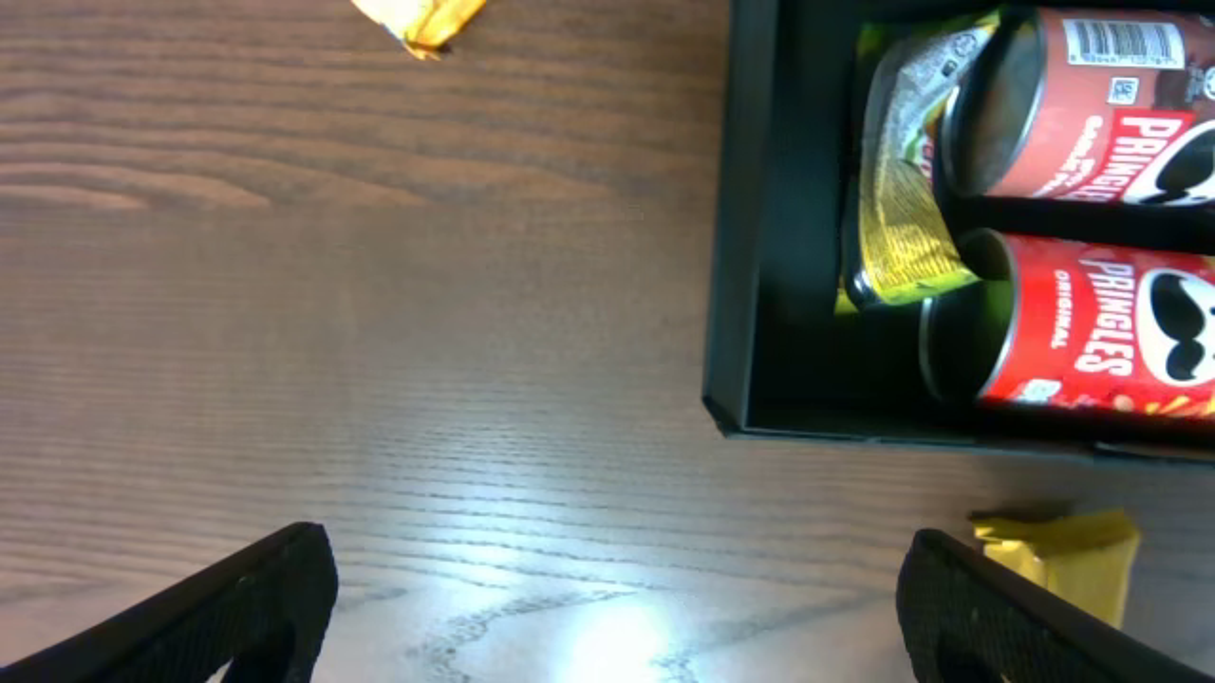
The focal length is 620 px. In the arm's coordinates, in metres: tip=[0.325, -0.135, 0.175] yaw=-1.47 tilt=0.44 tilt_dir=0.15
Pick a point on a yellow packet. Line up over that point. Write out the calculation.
Yellow packet: at (1069, 553)
Where the gripper would land: (620, 409)
Offset right in the image ≈ 0.184 m
Offset up in the image ≈ -0.055 m
Image right, in the arm's axes = (cos(yaw), sin(yaw)) = (cos(-1.47), sin(-1.47)) = (0.101, -0.995)
Image up, in the arm's axes = (-sin(yaw), cos(yaw)) = (0.995, 0.101)
Move = offset right × image right + offset up × image up = 0.184 × (0.101, -0.995) + (-0.055) × (0.995, 0.101) = (-0.036, -0.189) m
Goal = tip + move = (0.325, -0.135) + (-0.036, -0.189) = (0.289, -0.324) m
Distance to move = √((-0.036)² + (-0.189)²) = 0.192 m
Lined up already (within 0.02 m)? 0.192 ≥ 0.02, so no
